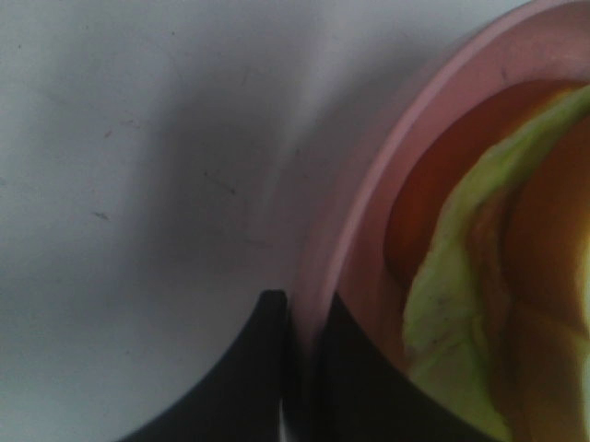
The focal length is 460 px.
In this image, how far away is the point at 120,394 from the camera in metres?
0.161

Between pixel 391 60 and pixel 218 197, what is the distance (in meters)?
0.095

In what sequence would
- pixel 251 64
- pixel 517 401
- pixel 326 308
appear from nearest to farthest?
pixel 326 308, pixel 517 401, pixel 251 64

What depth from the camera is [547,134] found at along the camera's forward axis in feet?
0.395

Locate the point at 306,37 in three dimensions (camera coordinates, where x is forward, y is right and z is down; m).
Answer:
(0.177, 0.005, -0.064)

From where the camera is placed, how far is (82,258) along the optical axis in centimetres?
14.9

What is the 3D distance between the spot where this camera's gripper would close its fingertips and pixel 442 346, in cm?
4.0

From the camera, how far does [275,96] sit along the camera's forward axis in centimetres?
17.4

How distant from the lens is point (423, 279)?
11.8 centimetres

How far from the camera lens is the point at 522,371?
121 mm

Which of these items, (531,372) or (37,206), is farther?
(37,206)

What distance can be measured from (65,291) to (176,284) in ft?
0.115

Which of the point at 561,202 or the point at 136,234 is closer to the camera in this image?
the point at 561,202

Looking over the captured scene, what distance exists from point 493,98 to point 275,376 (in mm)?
99

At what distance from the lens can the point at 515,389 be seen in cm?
12.4

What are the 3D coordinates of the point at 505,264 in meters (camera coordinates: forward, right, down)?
(0.117, 0.053, 0.015)

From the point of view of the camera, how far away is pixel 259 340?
0.293 feet

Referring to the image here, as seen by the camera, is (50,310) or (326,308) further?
(50,310)

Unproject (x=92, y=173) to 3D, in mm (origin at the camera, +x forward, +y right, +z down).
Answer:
(147, -64, -9)

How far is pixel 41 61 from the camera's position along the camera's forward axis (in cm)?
13.7

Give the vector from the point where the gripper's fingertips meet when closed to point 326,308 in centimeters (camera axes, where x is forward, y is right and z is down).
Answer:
(-2.0, 0.7, -0.8)

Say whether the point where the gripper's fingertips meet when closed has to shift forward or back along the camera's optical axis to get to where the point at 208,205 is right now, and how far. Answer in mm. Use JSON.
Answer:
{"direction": "forward", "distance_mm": 46}

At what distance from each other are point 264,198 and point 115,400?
0.286 feet

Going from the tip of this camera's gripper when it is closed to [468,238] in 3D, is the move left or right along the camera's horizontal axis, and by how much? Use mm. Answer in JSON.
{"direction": "right", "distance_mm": 44}

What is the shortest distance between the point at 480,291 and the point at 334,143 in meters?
0.089

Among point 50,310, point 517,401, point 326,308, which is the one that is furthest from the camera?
point 50,310

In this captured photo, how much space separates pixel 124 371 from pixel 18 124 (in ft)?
0.287
